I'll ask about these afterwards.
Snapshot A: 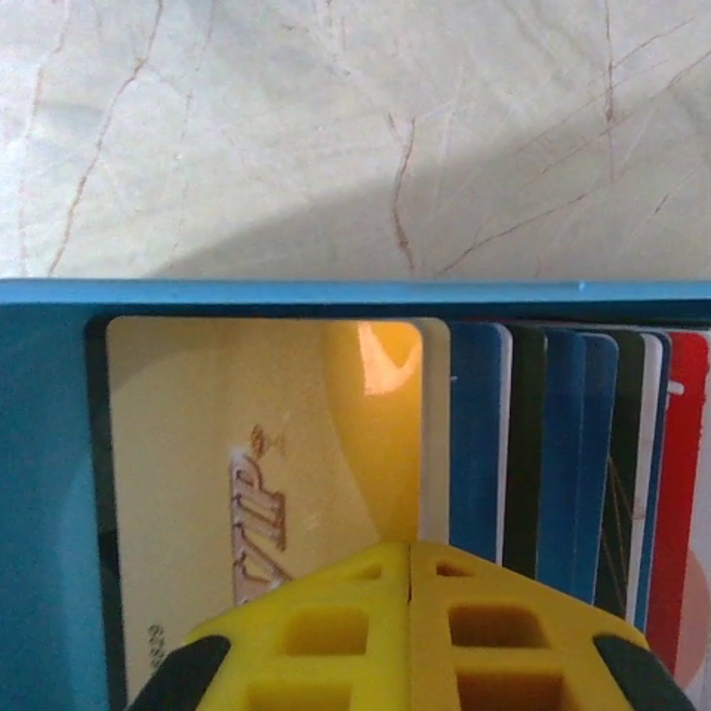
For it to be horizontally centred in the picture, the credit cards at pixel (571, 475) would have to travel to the left.
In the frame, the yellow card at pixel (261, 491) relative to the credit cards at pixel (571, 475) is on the left.
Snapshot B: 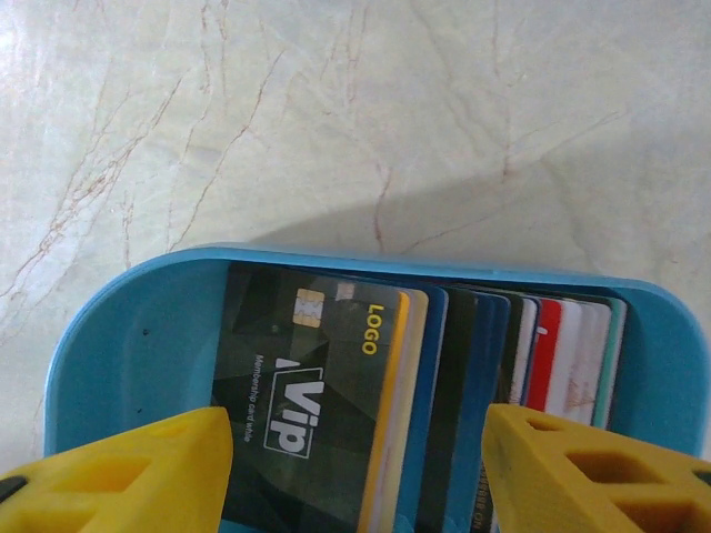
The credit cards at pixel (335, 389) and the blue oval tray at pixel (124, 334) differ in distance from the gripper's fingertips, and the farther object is the blue oval tray.
